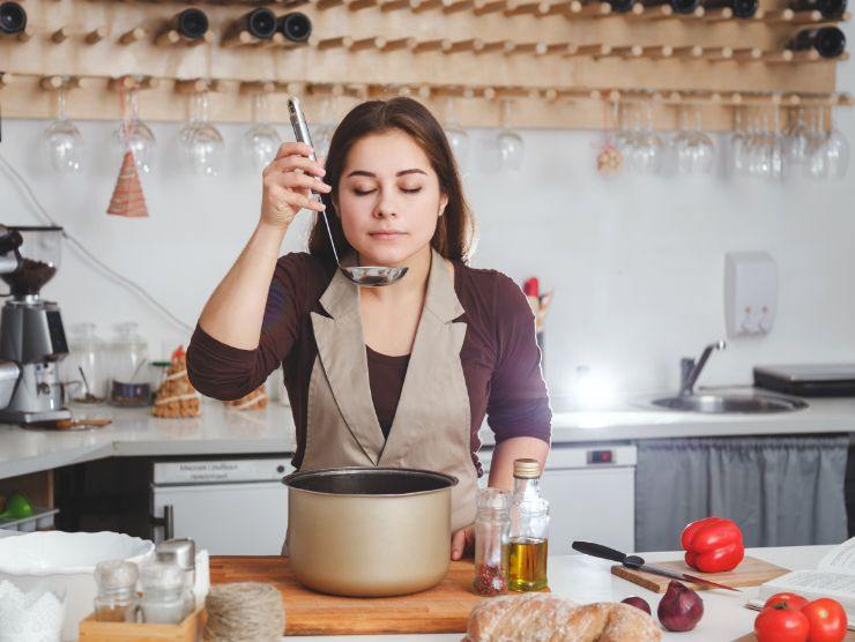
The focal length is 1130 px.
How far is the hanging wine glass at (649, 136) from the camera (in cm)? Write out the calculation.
Edge pixels: (651, 99), (646, 172)
Actual span ~ 23.0 cm
Span in the image = sqrt((651 - 646)**2 + (172 - 99)**2) = 73 px
Distance = focal length * actual span / span in the image = 1130 * 23.0 / 73 = 356.0 cm
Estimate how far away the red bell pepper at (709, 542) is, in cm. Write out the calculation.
Edge pixels: (681, 545), (744, 545)
Actual span ~ 9.7 cm
Span in the image = 744 - 681 = 63 px
Distance = focal length * actual span / span in the image = 1130 * 9.7 / 63 = 174.0 cm
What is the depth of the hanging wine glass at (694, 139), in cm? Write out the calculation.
Edge pixels: (694, 105), (694, 173)
Actual span ~ 21.7 cm
Span in the image = 173 - 105 = 68 px
Distance = focal length * actual span / span in the image = 1130 * 21.7 / 68 = 360.6 cm
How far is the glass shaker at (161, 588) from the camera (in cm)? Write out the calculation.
Edge pixels: (164, 562), (164, 624)
Actual span ~ 6.8 cm
Span in the image = 624 - 562 = 62 px
Distance = focal length * actual span / span in the image = 1130 * 6.8 / 62 = 123.9 cm
